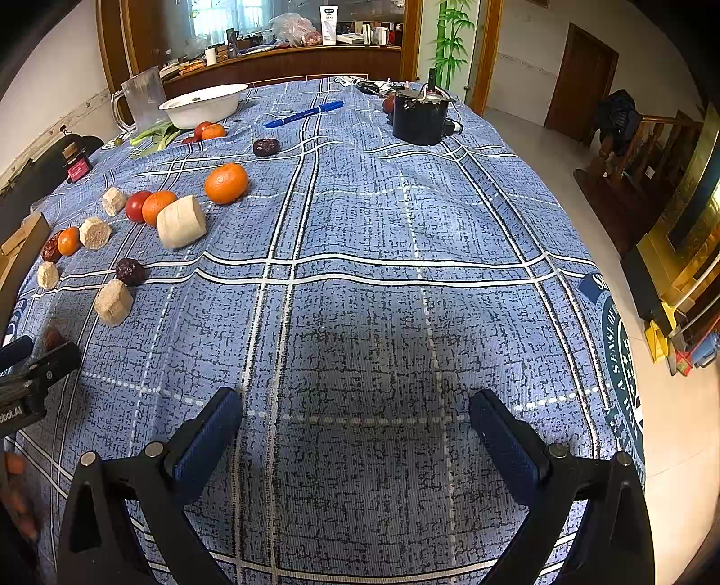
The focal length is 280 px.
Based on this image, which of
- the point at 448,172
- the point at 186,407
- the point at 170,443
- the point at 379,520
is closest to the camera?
the point at 170,443

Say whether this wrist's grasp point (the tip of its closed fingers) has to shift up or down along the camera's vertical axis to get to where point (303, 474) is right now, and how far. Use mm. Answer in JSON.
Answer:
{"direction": "down", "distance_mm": 28}

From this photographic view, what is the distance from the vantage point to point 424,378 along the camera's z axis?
11.6 cm

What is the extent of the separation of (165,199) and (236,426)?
0.186m

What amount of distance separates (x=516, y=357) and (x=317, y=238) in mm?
128

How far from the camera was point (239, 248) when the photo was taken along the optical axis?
0.163 meters

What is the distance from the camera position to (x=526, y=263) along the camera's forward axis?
0.478 ft

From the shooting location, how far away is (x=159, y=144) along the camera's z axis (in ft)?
0.972

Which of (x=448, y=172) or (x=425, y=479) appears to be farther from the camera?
(x=448, y=172)

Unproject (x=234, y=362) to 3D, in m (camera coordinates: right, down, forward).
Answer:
(-0.058, 0.024, 0.121)

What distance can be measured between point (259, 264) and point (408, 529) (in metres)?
0.153

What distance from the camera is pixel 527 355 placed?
0.112m

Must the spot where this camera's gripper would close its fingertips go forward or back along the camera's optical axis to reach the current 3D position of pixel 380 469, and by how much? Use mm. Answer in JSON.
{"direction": "back", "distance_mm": 34}

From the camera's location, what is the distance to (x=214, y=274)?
14.9 cm

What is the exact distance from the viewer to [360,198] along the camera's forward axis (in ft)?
0.618

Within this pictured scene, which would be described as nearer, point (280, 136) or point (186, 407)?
point (186, 407)

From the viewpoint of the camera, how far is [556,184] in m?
1.649

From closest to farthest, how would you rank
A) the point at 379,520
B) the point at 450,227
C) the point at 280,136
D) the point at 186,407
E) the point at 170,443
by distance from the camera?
the point at 170,443
the point at 379,520
the point at 186,407
the point at 450,227
the point at 280,136

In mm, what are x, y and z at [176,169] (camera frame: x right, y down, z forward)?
(-199, -157, 231)

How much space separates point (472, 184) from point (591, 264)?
12.0 cm

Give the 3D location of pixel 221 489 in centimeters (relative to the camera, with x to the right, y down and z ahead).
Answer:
(-5.6, 7.5, 8.7)

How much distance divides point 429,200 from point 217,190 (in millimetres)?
154

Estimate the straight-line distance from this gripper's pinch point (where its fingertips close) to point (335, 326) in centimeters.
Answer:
3.1

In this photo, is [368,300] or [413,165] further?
[413,165]

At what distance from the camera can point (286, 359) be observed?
0.122 m

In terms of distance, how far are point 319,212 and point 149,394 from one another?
15.3 centimetres

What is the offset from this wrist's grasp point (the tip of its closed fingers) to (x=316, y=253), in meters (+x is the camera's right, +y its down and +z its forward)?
(-0.024, -0.070, 0.027)
